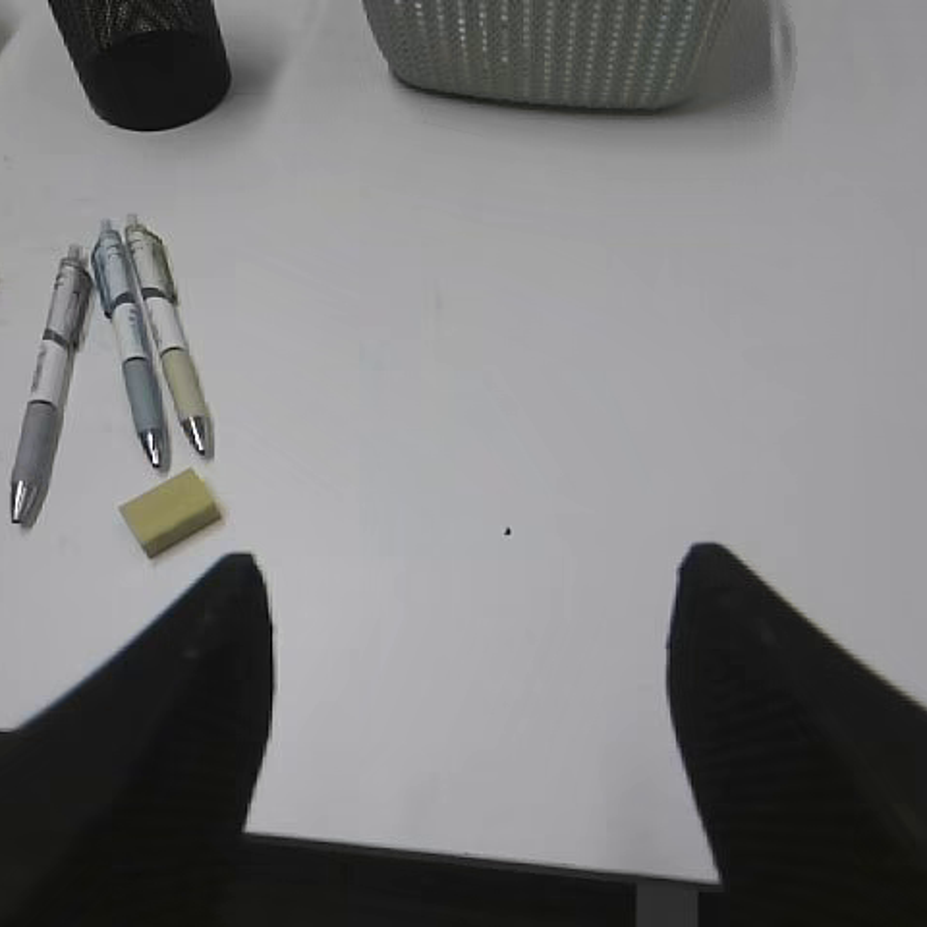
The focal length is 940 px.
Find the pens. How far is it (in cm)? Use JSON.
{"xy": [132, 352], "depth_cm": 39.2}
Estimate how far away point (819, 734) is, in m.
0.079
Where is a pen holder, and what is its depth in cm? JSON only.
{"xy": [145, 58], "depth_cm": 44.9}
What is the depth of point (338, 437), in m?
0.374
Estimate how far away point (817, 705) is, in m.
0.083
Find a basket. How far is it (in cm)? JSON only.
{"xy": [541, 47], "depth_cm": 45.0}
